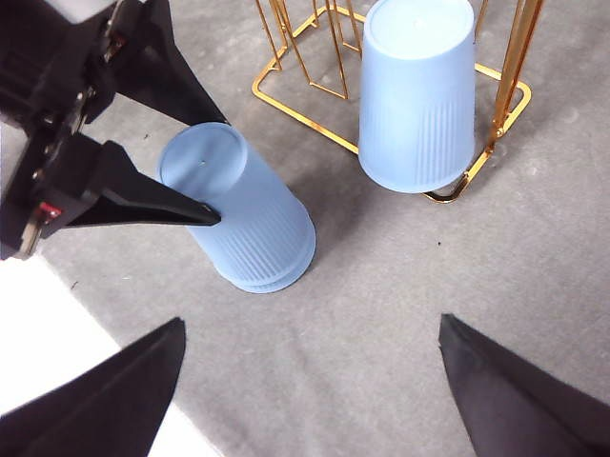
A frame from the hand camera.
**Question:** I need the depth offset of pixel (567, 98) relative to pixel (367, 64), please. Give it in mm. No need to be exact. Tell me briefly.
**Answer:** 118 mm, approximately.

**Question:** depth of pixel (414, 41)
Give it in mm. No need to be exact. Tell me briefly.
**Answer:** It's 214 mm away.

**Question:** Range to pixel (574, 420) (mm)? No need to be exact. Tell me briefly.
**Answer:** Roughly 71 mm.

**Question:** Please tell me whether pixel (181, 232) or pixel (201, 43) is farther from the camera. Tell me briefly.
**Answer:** Pixel (201, 43) is further away.

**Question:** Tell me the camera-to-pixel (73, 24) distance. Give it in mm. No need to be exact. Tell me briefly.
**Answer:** Estimated at 173 mm.

